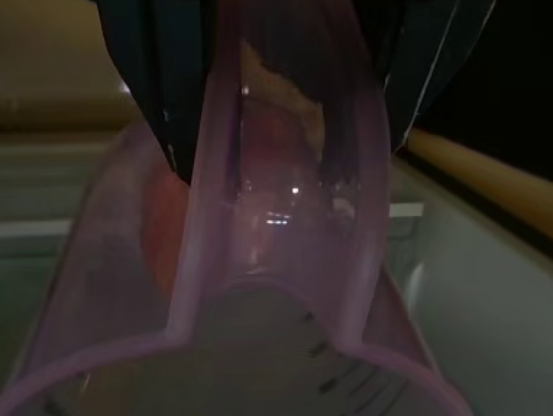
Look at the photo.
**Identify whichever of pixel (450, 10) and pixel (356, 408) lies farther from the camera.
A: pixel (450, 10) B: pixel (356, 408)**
B: pixel (356, 408)

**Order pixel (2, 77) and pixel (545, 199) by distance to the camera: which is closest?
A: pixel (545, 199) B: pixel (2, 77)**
B: pixel (2, 77)

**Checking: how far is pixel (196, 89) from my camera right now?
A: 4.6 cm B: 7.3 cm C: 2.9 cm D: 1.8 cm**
B: 7.3 cm

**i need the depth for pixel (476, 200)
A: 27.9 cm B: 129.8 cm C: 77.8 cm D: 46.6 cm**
D: 46.6 cm

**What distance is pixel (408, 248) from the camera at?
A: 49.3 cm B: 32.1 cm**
A: 49.3 cm

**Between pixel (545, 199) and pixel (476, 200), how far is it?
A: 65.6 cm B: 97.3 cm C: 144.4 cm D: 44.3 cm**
D: 44.3 cm

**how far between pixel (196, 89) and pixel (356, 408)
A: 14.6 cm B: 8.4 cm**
B: 8.4 cm

